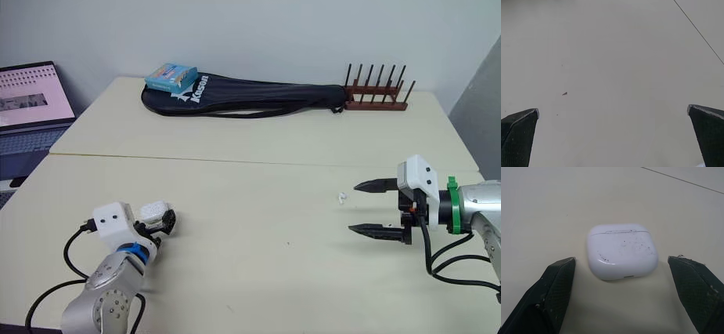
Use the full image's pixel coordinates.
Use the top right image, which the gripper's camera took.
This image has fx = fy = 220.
In this image, which is closer: pixel (718, 46) or pixel (511, 103)? -> pixel (511, 103)
In this image, which is closer: pixel (716, 145) or pixel (579, 72)? -> pixel (716, 145)
In this image, which is closer: pixel (501, 32) or pixel (667, 163)? -> pixel (667, 163)
